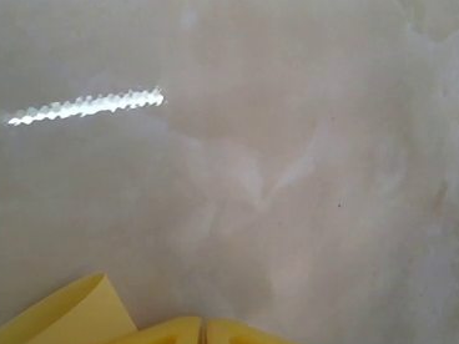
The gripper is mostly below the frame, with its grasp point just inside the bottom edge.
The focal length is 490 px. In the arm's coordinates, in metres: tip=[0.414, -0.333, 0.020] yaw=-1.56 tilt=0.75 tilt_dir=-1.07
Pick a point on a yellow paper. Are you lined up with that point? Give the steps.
Yellow paper: at (85, 315)
Going straight down, the gripper lands at: (198, 336)
Offset right in the picture ≈ -0.025 m
Offset up in the picture ≈ 0.012 m
Picture right, in the arm's axes = (cos(yaw), sin(yaw)) = (cos(-1.56), sin(-1.56)) = (0.011, -1.000)
Picture up, in the arm's axes = (-sin(yaw), cos(yaw)) = (1.000, 0.011)
Move = offset right · picture right + offset up · picture up = -0.025 · (0.011, -1.000) + 0.012 · (1.000, 0.011) = (0.012, 0.025) m
Goal = tip + move = (0.414, -0.333) + (0.012, 0.025) = (0.426, -0.308) m
Length of the move = √(0.012² + 0.025²) = 0.028 m
Lined up (within 0.02 m)? 0.028 ≥ 0.02, so no
